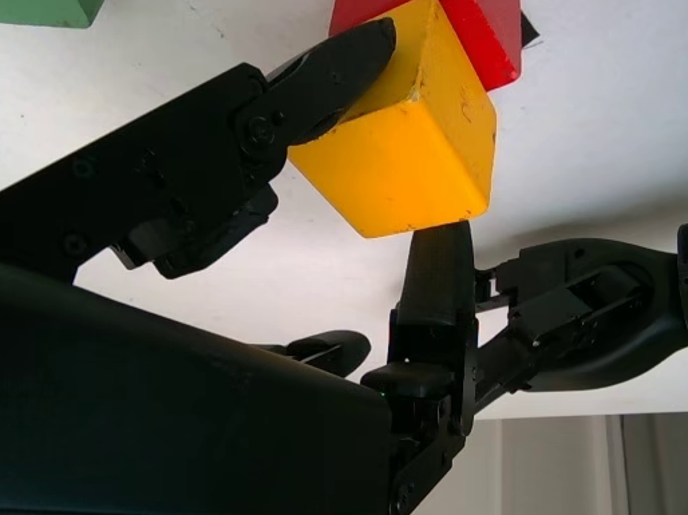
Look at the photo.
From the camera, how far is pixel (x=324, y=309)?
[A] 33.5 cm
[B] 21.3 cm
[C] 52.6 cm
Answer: C
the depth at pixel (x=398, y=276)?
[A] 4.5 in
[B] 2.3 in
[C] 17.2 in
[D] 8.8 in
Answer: C
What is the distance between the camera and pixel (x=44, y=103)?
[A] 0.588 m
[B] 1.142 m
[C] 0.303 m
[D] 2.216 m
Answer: C
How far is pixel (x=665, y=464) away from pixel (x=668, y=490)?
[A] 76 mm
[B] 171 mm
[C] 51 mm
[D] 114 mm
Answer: A
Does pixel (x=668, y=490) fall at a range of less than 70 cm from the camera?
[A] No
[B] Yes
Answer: A
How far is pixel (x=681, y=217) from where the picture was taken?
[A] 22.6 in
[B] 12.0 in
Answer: B
